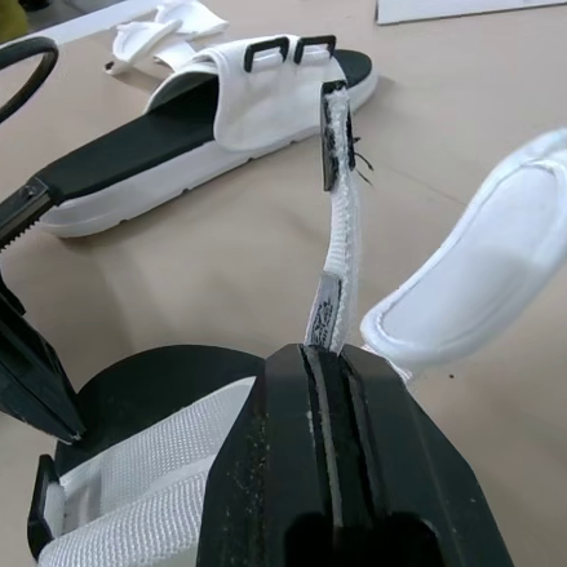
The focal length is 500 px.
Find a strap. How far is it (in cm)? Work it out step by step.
Pixel: (270, 76)
Opposite edges: (238, 42), (253, 149)
Span in pixels = √((253 - 238)² + (149 - 42)²) = 108 px
Real span ≈ 6.3 cm
Distance = focal length · real span / span in pixels = 500 · 6.3 / 108 = 29.2 cm
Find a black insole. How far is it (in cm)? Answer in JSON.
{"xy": [176, 128], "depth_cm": 31.4}
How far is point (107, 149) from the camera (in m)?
0.31
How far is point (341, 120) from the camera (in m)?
0.10
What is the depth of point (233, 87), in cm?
28.6
